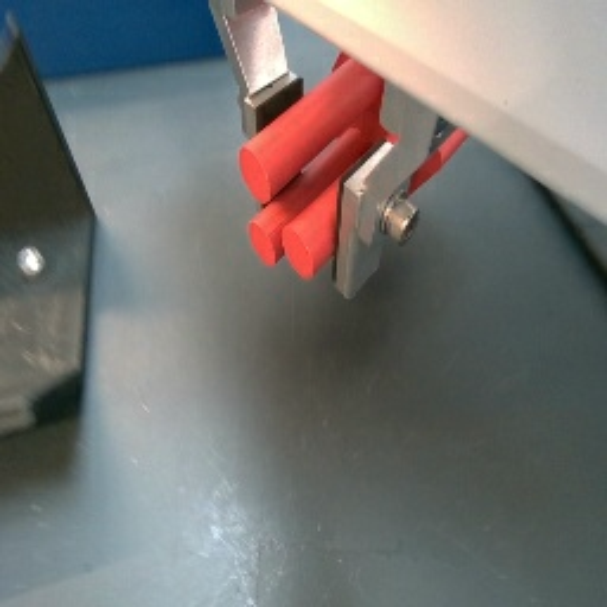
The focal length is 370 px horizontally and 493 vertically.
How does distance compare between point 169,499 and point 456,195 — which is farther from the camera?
point 456,195

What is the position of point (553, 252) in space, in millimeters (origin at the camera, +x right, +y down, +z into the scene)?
(137, -20, 196)

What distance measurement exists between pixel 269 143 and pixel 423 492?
0.112 meters

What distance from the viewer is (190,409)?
0.150 metres

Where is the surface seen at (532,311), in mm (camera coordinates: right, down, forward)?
(114, 3, 178)

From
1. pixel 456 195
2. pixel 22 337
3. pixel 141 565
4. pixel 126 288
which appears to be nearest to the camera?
pixel 141 565

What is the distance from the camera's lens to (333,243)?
0.130 metres

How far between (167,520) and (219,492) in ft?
0.063

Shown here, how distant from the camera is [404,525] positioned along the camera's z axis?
0.436 feet

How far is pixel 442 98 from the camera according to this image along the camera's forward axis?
0.071 m

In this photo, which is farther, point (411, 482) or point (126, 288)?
point (126, 288)

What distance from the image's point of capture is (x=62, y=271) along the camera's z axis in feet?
0.562

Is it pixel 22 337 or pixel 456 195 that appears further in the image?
pixel 456 195

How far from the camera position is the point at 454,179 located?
221mm

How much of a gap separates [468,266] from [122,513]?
17.6 centimetres

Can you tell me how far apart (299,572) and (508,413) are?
0.322 ft

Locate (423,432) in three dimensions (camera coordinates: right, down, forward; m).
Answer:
(0.051, 0.039, 0.149)

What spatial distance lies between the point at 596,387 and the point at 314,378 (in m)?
0.123

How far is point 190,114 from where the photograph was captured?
0.241 meters

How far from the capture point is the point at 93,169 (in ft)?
0.703

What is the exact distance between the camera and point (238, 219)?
200 mm

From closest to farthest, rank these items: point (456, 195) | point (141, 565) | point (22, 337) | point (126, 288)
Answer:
1. point (141, 565)
2. point (22, 337)
3. point (126, 288)
4. point (456, 195)

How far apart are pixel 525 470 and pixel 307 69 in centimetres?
23.5
